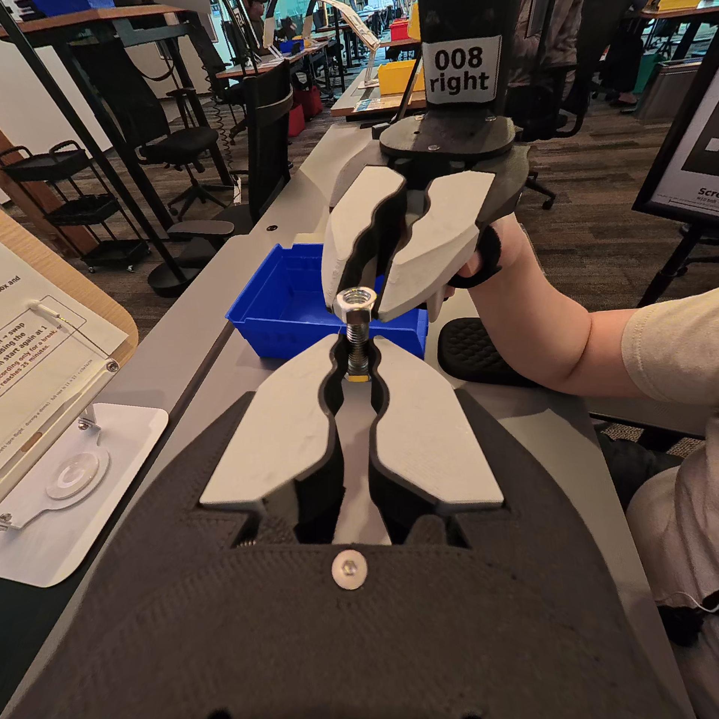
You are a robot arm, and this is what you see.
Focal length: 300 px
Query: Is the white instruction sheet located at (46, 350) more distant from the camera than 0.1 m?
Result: yep
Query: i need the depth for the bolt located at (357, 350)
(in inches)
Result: 5.2 in
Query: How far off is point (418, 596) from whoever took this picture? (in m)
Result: 0.047 m
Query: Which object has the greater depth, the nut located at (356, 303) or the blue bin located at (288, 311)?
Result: the blue bin
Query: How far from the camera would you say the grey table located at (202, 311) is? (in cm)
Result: 63.4 cm
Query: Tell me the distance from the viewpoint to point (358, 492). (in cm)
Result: 36.5 cm
